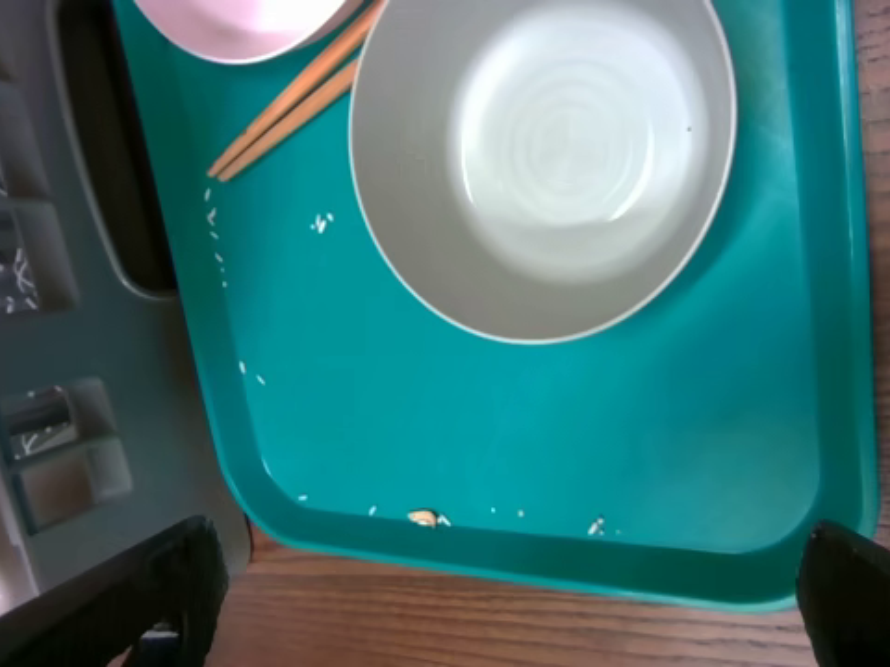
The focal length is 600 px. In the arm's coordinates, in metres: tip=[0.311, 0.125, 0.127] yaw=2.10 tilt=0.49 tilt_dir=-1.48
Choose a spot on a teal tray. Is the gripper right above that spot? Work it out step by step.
Teal tray: at (681, 427)
Spot straight below the gripper: (674, 353)
Offset right in the picture: about 0.005 m
Offset up in the picture: about -0.026 m
Picture right, in the arm's axes = (cos(yaw), sin(yaw)) = (cos(2.10), sin(2.10)) = (-0.505, 0.863)
Picture up, in the arm's axes = (-sin(yaw), cos(yaw)) = (-0.863, -0.505)
Move = offset right * picture right + offset up * picture up = 0.005 * (-0.505, 0.863) + (-0.026) * (-0.863, -0.505) = (0.020, 0.017) m
New position = tip + move = (0.311, 0.125) + (0.020, 0.017) = (0.331, 0.142) m
Length of the move = sqrt(0.020^2 + 0.017^2) = 0.026 m
Lined up (within 0.02 m)? 0.026 >= 0.02, so no
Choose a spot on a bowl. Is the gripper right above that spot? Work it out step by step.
Bowl: at (544, 112)
Spot straight below the gripper: (674, 353)
Offset right in the picture: about -0.050 m
Offset up in the picture: about 0.083 m
Picture right, in the arm's axes = (cos(yaw), sin(yaw)) = (cos(2.10), sin(2.10)) = (-0.505, 0.863)
Picture up, in the arm's axes = (-sin(yaw), cos(yaw)) = (-0.863, -0.505)
Move = offset right * picture right + offset up * picture up = -0.050 * (-0.505, 0.863) + 0.083 * (-0.863, -0.505) = (-0.046, -0.085) m
New position = tip + move = (0.311, 0.125) + (-0.046, -0.085) = (0.265, 0.040) m
Length of the move = sqrt((-0.046)^2 + (-0.085)^2) = 0.097 m
Lined up (within 0.02 m)? 0.097 >= 0.02, so no
